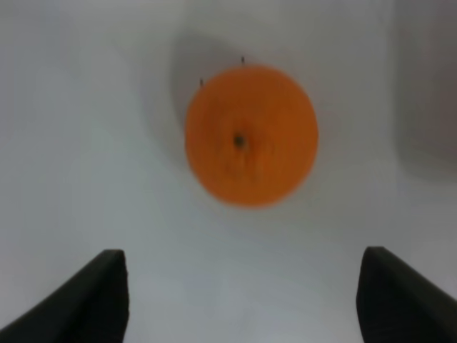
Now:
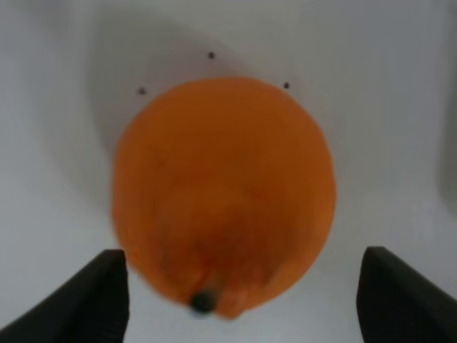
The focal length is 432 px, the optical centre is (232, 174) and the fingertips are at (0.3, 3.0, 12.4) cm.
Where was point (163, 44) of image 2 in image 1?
[214, 52]
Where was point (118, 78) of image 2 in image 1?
[186, 73]
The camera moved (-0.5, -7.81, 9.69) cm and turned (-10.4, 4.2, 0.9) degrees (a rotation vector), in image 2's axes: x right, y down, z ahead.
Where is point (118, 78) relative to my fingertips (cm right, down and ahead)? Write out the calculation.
Same point in image 1: (186, 73)
Lens distortion: small
Without the rotation = (186, 73) rotated by (10.4, -4.2, -0.9) degrees = (147, -15)
Disparity in y = -15 - 78 = -93 px
Pixels from centre = -15 - 174 = -189 px
Depth = (focal length * move down - pixels from centre * move ahead) / disparity = (432 * (-7.81) - (-189) * 9.69) / (-93) = (-3373.92 - (-1831.41)) / (-93) = -1542.51 / (-93) = 16.6 cm
Right of the camera = (x - centre x) * depth / focal length = (118 - 232) * 16.6 / 432 = -4.4 cm
Down from the camera = (y - centre y) * depth / focal length = (78 - 174) * 16.6 / 432 = -3.7 cm
Offset = (right, down, depth) - fingertips = (-4.4, -3.7, 16.6) - (0.3, 3.0, 12.4) = (-4.7, -6.7, 4.2) cm
Between the fingers? no
